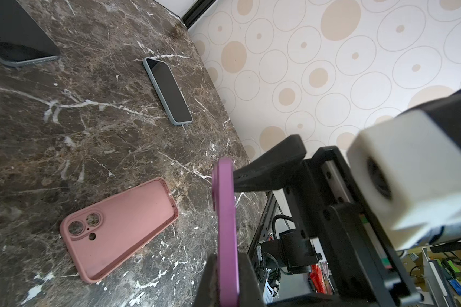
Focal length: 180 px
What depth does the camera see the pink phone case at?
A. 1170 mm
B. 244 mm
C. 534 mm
B
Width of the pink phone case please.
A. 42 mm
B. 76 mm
B
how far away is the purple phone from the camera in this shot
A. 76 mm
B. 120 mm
A
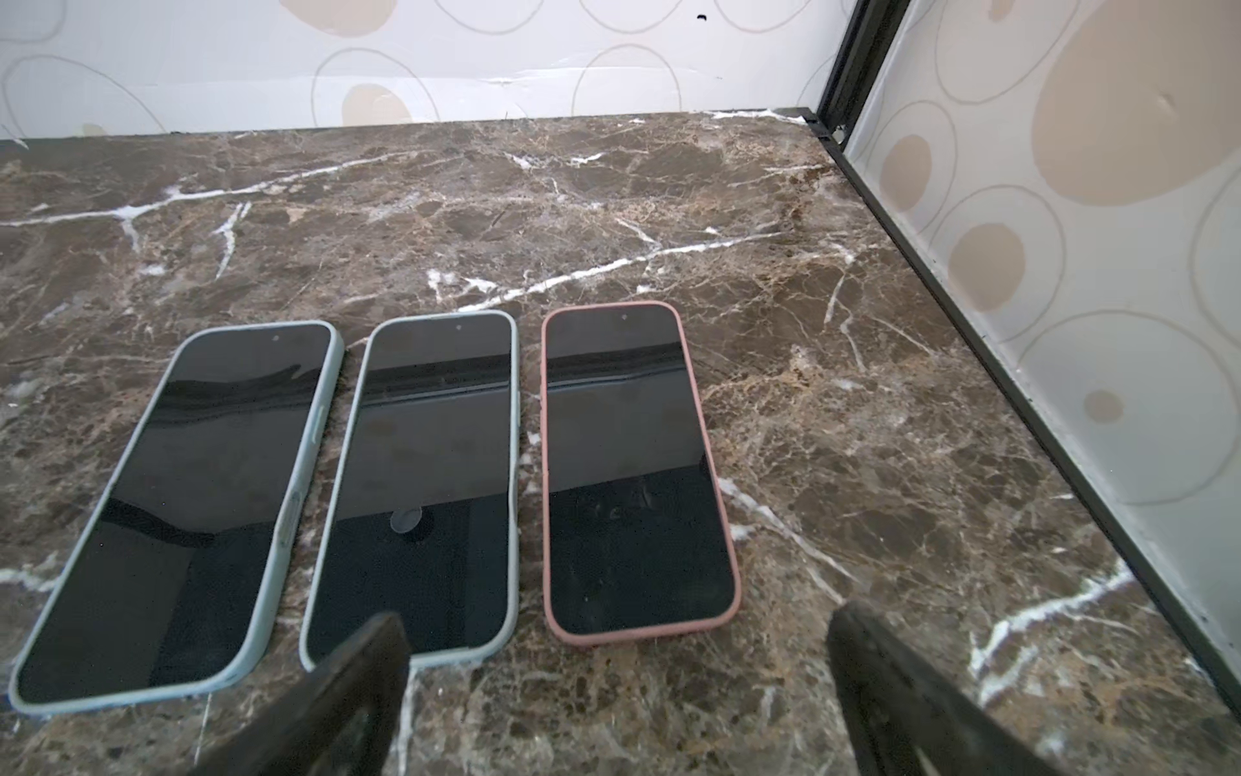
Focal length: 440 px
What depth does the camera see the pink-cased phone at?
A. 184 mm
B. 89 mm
A
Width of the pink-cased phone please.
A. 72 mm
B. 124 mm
A
